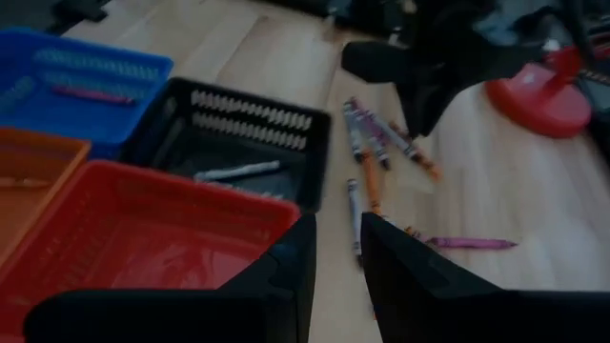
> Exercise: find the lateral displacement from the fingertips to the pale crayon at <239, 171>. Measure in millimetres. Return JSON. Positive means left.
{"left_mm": 75}
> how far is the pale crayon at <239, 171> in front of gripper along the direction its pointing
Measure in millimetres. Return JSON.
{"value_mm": 176}
